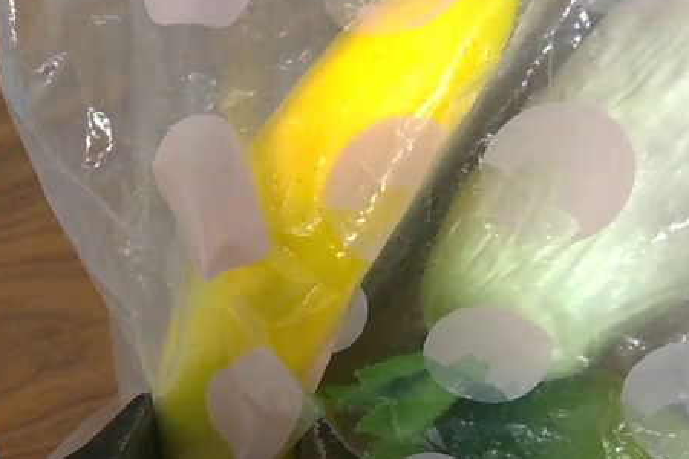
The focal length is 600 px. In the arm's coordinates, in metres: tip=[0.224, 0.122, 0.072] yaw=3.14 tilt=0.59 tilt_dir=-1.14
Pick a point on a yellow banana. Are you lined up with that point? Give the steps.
Yellow banana: at (280, 303)
Where the gripper would land: (229, 411)
Gap right in the image ≈ 0.016 m
Gap up in the image ≈ 0.034 m
Image right, in the arm's axes = (cos(yaw), sin(yaw)) = (cos(3.14), sin(3.14)) = (-1.000, 0.002)
Image up, in the arm's axes = (-sin(yaw), cos(yaw)) = (-0.002, -1.000)
Move = gap right × image right + gap up × image up = 0.016 × (-1.000, 0.002) + 0.034 × (-0.002, -1.000) = (-0.016, -0.034) m
Goal = tip + move = (0.224, 0.122) + (-0.016, -0.034) = (0.208, 0.088) m
Length of the move = √((-0.016)² + (-0.034)²) = 0.038 m
Lined up (within 0.02 m)? 0.038 ≥ 0.02, so no
